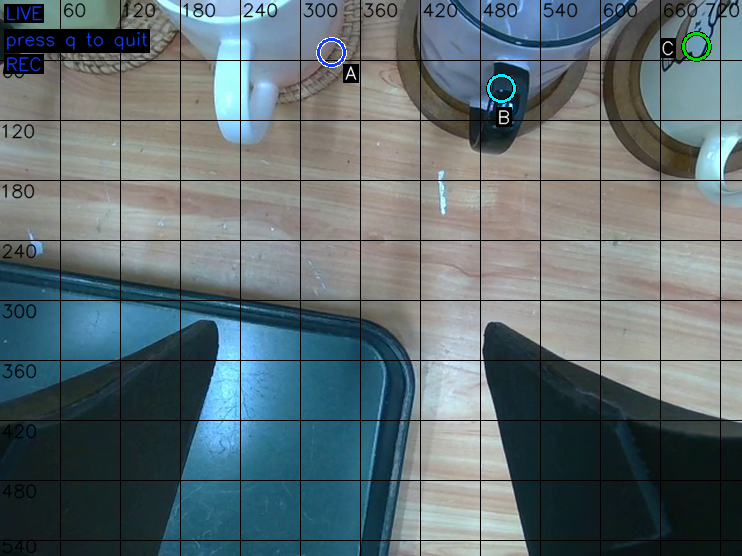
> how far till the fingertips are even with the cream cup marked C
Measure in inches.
5 inches
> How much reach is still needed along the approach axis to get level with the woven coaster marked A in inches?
7 inches
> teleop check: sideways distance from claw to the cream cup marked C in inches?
6 inches right
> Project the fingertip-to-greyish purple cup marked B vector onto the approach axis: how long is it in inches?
4 inches
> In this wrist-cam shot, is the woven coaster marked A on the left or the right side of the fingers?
left
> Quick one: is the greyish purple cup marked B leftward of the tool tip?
no
